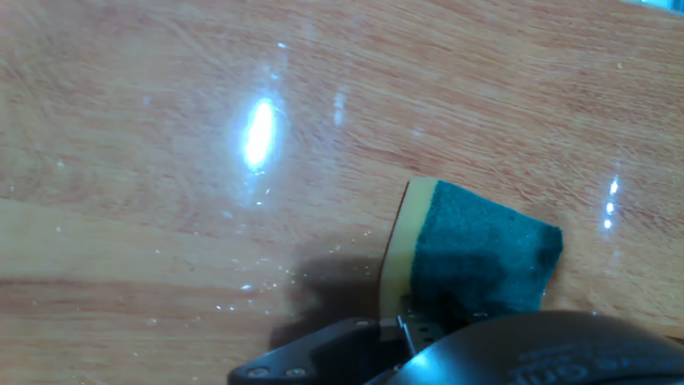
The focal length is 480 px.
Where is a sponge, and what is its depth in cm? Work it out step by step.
Location: (473, 252)
Edge pixels: (390, 242), (542, 292)
Size in pixels = √((542 − 390)² + (292 − 242)²) = 160 px
Physical size ≈ 7.5 cm
Depth = focal length × physical size / size in pixels = 480 × 7.5 / 160 = 22.5 cm
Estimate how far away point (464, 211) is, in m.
0.222
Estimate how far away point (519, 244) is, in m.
0.225
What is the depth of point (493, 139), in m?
0.252
